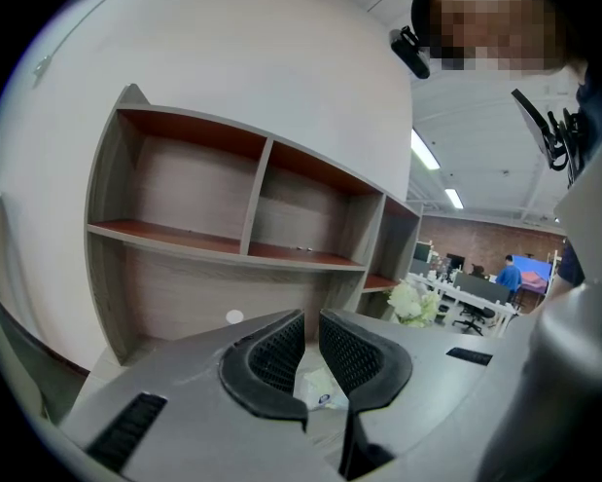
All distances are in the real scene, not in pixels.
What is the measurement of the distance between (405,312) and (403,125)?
83.5cm

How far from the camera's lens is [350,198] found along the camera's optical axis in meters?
0.463

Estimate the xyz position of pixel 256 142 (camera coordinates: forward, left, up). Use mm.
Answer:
(236, 84, 180)

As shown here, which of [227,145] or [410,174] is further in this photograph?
[410,174]

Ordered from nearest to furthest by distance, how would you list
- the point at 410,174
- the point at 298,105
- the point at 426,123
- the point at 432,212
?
the point at 298,105 → the point at 426,123 → the point at 410,174 → the point at 432,212

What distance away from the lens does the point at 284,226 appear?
0.395 metres

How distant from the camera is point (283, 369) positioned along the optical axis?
0.078 m

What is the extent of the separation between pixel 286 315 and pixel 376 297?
0.619 meters

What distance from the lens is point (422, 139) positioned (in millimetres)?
1206

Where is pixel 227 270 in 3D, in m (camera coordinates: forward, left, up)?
(0.348, 0.186, -0.074)

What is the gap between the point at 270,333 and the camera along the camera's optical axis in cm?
7.3

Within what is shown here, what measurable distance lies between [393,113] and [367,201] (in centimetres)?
55.0

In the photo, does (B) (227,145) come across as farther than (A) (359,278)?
No

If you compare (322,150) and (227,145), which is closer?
(227,145)

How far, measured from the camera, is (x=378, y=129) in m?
0.465

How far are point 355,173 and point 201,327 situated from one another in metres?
0.571

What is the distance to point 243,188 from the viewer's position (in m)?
0.331

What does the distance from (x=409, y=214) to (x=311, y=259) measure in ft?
1.396

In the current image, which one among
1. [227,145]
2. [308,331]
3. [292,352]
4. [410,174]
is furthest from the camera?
[410,174]

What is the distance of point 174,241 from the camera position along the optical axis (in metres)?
0.201

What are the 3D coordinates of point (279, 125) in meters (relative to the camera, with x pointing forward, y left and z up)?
(0.332, 0.060, 0.310)

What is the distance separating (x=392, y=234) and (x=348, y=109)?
51.4cm

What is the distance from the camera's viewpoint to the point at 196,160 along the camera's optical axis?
0.273 metres
